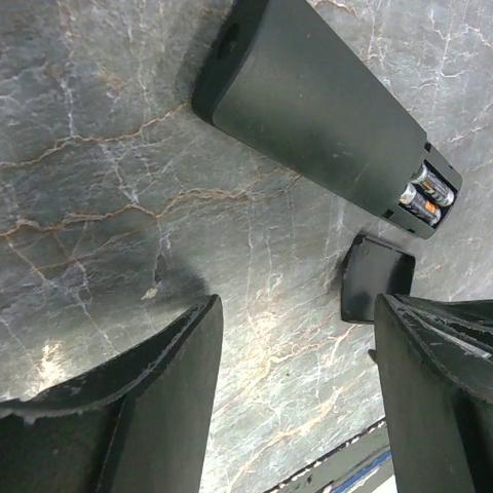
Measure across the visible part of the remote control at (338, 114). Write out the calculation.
True span ≈ 3.7 cm
Opposite edges: (304, 176), (365, 66)
Span in pixels = √((365 − 304)² + (176 − 66)²) = 126 px
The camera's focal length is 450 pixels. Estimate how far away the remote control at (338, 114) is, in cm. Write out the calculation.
Distance = focal length × true span / span in pixels = 450 × 3.7 / 126 = 13.2 cm
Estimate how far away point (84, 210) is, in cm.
10.7
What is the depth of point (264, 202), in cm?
14.7
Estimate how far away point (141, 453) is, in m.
0.07
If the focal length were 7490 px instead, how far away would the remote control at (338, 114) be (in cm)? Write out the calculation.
Distance = focal length × true span / span in pixels = 7490 × 3.7 / 126 = 219.9 cm
